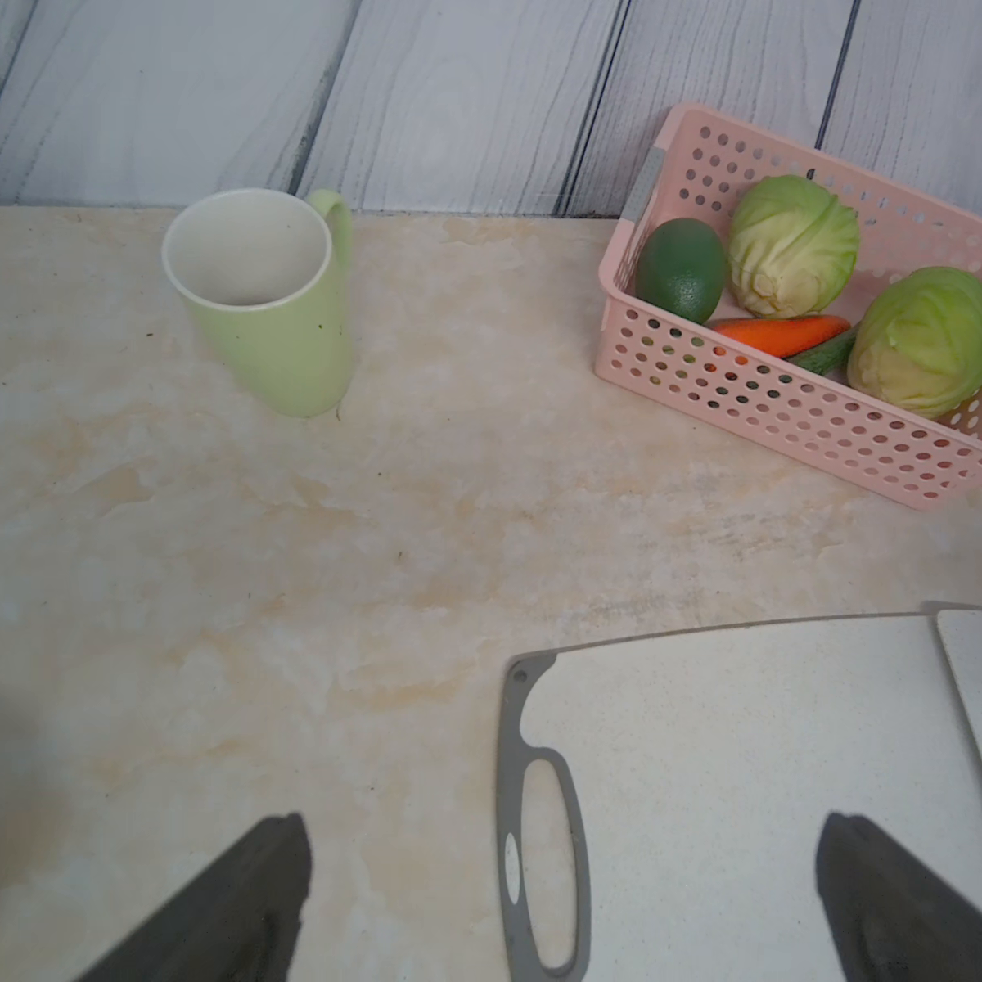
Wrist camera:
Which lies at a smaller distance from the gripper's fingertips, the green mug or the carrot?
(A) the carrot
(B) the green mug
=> B
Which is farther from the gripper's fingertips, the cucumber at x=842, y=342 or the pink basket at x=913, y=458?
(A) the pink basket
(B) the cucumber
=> B
